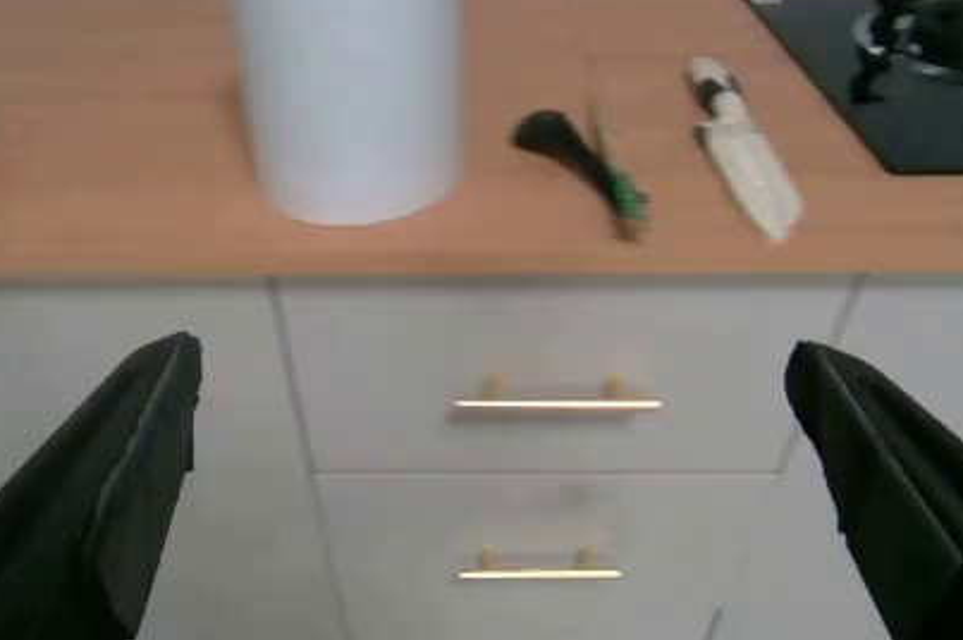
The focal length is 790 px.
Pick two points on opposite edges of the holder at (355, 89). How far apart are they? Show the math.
Real size ≈ 12.4 cm
Edge pixels: (244, 89), (459, 89)
Size in the image = 459 - 244 = 215 px
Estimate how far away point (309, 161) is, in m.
0.442
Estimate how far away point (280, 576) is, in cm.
71.7
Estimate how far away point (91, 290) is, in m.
0.485
